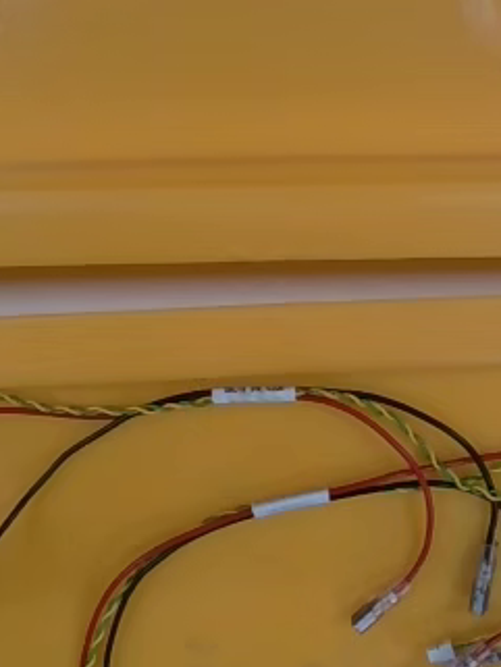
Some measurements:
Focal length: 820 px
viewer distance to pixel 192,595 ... 24.7cm
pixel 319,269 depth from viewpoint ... 17.2cm
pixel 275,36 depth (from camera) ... 21.5cm
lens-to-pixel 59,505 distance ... 24.0cm
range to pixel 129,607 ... 24.8cm
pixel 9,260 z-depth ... 16.2cm
